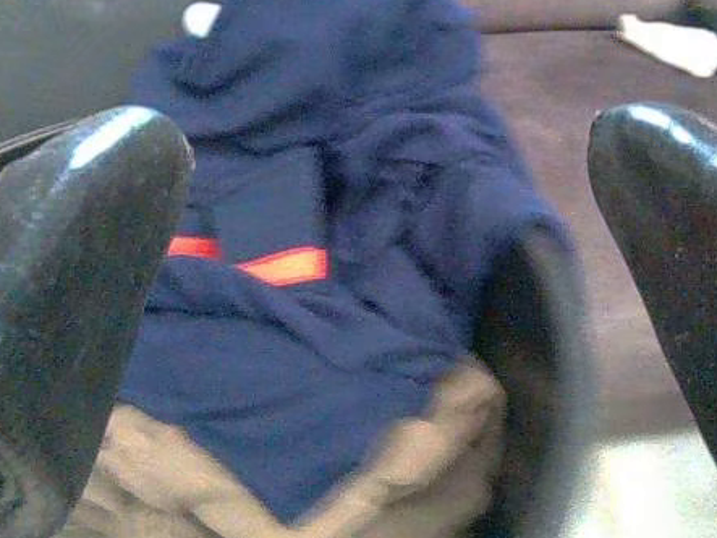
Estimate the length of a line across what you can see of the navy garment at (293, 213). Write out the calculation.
Real span ≈ 23.7 cm
Edge pixels: (133, 404), (465, 11)
Span in pixels = √((465 - 133)² + (404 - 11)²) = 514 px
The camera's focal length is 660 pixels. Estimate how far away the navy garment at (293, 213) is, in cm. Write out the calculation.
Distance from the camera = focal length · real span / span in pixels = 660 · 23.7 / 514 = 30.4 cm
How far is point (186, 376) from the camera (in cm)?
27.3
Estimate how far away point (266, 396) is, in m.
0.262
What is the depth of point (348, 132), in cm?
32.6
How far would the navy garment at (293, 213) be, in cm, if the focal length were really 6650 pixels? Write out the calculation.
Distance from the camera = focal length · real span / span in pixels = 6650 · 23.7 / 514 = 306.6 cm
